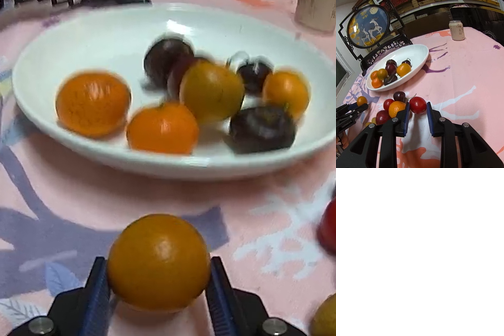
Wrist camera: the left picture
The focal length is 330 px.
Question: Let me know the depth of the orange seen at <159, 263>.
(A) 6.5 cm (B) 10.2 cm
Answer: B

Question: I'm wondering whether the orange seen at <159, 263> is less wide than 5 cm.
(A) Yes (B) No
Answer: A

